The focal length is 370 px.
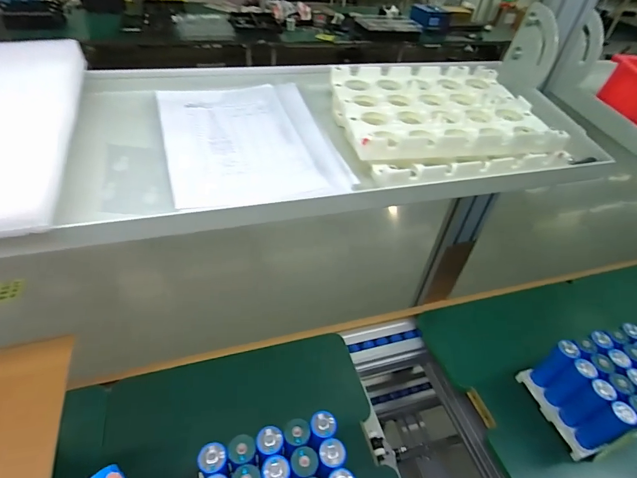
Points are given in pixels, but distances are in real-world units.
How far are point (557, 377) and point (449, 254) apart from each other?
32.2cm

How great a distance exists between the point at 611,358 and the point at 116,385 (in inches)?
38.94

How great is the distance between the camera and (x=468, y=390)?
0.848m

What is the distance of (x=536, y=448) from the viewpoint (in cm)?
73.5

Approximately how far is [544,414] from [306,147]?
75.5cm

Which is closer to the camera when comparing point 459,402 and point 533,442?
point 533,442

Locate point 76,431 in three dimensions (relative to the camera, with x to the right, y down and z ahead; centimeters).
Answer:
(-46.9, 37.4, 72.3)

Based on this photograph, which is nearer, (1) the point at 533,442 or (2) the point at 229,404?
(1) the point at 533,442

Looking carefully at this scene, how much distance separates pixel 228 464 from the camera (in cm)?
53.6

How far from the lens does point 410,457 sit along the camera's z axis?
1.175 metres

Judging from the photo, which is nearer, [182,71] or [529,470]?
[182,71]

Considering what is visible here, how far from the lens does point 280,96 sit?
484 millimetres

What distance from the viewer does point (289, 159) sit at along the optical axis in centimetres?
40.9

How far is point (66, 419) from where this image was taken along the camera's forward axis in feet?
2.353

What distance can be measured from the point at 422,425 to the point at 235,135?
1.177 meters

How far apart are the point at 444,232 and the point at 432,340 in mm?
285

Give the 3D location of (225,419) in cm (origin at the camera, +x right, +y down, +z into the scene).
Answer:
(-21.7, 42.0, 86.9)

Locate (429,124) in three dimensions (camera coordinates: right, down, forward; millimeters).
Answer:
(126, -130, 423)

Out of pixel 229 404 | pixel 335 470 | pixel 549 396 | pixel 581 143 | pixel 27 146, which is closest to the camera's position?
pixel 27 146

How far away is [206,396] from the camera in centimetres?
87.1

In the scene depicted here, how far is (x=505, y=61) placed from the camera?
0.600 metres

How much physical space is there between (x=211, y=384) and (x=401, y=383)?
672mm

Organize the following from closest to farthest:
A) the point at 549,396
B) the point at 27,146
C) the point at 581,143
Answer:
the point at 27,146 < the point at 581,143 < the point at 549,396
